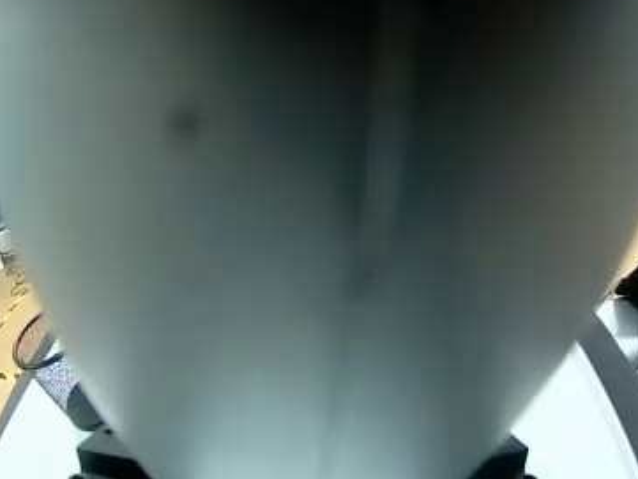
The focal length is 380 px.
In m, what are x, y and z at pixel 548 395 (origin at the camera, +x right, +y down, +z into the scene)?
(0.189, 0.121, 0.243)

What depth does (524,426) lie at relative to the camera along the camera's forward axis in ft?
0.739

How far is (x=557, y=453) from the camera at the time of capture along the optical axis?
0.644ft

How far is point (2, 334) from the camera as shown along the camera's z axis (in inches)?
64.62

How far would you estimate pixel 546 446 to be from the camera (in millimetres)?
204

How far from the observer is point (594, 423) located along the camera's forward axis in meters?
0.206

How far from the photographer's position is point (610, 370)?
244 mm

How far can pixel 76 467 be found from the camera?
0.228 meters

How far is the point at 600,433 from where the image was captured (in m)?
0.197

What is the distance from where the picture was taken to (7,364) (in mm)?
1411
